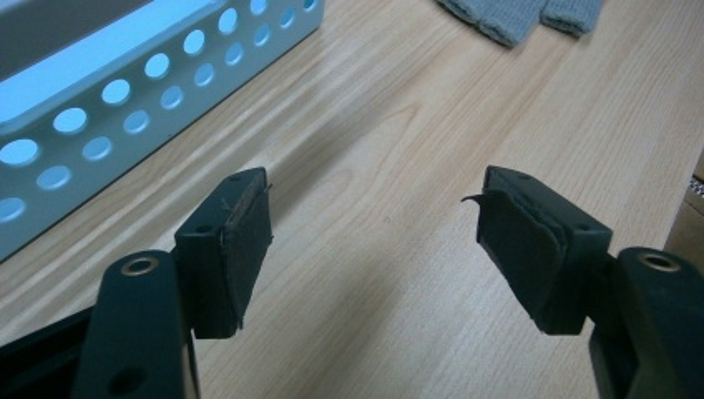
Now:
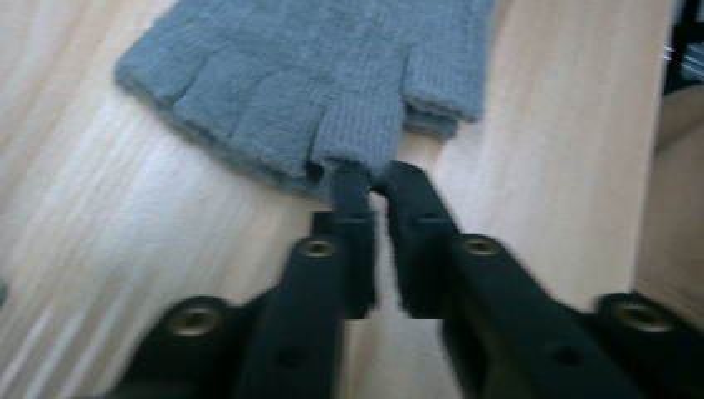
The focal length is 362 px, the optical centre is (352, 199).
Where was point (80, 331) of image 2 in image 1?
[352, 55]
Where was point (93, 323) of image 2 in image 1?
[360, 54]
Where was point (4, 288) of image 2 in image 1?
[318, 24]
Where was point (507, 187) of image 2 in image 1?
[616, 75]
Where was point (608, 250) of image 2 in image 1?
[684, 129]
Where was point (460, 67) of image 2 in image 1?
[597, 0]
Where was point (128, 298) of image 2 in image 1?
[380, 50]
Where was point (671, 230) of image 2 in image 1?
out of view
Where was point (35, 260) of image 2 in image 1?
[334, 18]
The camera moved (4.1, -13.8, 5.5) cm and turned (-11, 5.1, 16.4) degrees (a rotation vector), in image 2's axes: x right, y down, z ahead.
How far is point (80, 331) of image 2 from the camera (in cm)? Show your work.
Match in image 1: (352, 55)
Lens distortion: small
With the camera's turn undone = (352, 55) rotated by (11, -5.1, -16.4) degrees = (262, -23)
Disparity in y = -23 − 331 = -354 px
Pixels from centre = -23 − 199 = -222 px
Depth = (focal length × move down − pixels from centre × move ahead) ÷ disparity = (362 × (-13.8) − (-222) × 5.5) ÷ (-354) = (-4995.6 − (-1221)) ÷ (-354) = -3774.6 ÷ (-354) = 10.7 cm
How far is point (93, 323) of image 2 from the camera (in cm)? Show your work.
Match in image 1: (360, 54)
Lens distortion: small
With the camera's turn undone = (360, 54) rotated by (11, -5.1, -16.4) degrees = (271, -26)
Disparity in y = -26 − 323 = -349 px
Pixels from centre = -26 − 199 = -225 px
Depth = (focal length × move down − pixels from centre × move ahead) ÷ disparity = (362 × (-13.8) − (-225) × 5.5) ÷ (-349) = (-4995.6 − (-1237.5)) ÷ (-349) = -3758.1 ÷ (-349) = 10.8 cm
